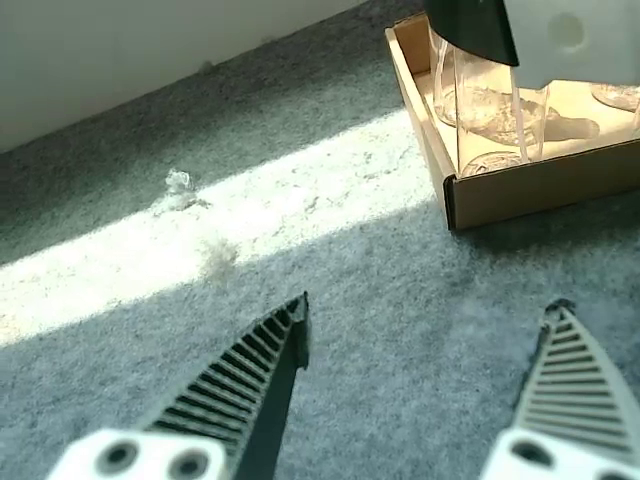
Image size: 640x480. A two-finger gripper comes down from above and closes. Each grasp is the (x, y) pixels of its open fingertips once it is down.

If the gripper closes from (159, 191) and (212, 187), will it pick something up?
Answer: Yes

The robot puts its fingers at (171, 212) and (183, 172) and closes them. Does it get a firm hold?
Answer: Yes

